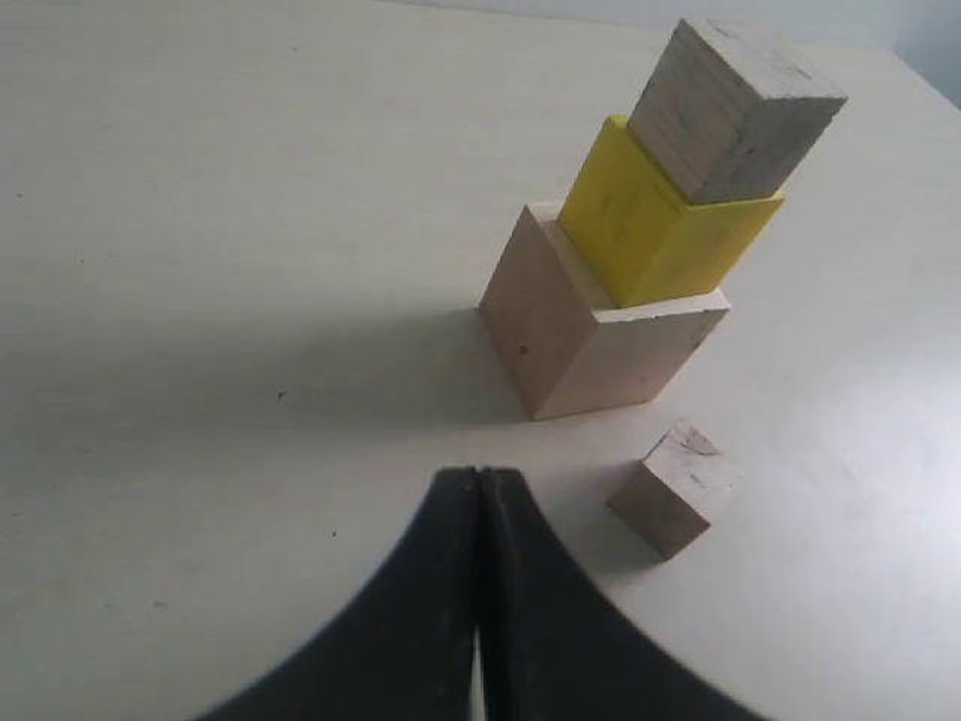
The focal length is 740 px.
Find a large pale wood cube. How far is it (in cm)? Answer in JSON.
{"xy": [578, 353], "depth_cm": 33.6}
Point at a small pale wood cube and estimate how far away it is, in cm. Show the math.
Location: (679, 491)
Edge pixels: (639, 533), (716, 448)
Size in the image = sqrt((716 - 639)^2 + (533 - 448)^2) = 115 px
True size: about 5.4 cm
Depth = focal length * true size / size in the image = 740 * 5.4 / 115 = 34.7 cm
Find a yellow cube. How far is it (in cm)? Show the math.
Location: (652, 247)
Edge pixels: (574, 186), (731, 265)
Size in the image = sqrt((731 - 574)^2 + (265 - 186)^2) = 176 px
True size: about 8.0 cm
Depth = focal length * true size / size in the image = 740 * 8.0 / 176 = 33.6 cm
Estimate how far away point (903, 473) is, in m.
0.44
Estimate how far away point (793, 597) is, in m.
0.36
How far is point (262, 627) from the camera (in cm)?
27.5
